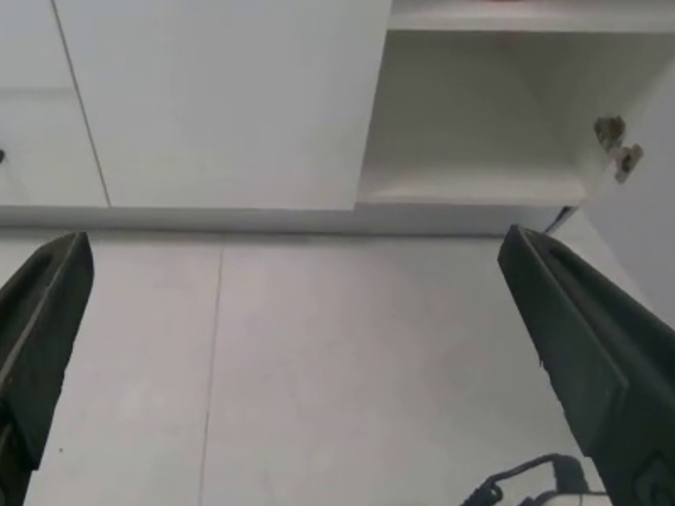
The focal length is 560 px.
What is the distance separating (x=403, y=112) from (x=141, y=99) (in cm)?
50.9

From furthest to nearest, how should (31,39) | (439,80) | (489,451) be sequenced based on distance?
(439,80) → (489,451) → (31,39)

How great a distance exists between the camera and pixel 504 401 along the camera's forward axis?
0.836m

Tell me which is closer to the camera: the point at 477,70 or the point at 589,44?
the point at 589,44

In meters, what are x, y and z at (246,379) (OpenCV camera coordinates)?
(-0.137, 0.187, 0.795)

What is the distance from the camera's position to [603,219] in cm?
90.2

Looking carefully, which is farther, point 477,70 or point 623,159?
point 477,70

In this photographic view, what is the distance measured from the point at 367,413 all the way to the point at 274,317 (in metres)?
0.208

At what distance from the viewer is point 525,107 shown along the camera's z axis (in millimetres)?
1086

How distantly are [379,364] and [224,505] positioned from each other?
0.305 m

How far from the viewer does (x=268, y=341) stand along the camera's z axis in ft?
2.768

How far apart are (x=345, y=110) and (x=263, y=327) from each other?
34.8 cm

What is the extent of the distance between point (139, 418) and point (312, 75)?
0.520 metres

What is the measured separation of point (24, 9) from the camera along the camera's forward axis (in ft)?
1.981

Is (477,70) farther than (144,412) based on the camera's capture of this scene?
Yes

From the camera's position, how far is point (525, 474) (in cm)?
75.2

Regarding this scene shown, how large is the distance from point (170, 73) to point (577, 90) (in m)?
0.653

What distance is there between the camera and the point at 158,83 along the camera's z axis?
2.281 ft

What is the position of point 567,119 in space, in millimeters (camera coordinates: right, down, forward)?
(376, -221, 984)

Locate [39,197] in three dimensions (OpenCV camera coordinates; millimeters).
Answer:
(-470, -89, 814)

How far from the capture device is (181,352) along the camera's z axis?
0.810 meters

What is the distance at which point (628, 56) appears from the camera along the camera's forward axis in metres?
0.846

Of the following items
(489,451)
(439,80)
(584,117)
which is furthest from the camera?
(439,80)
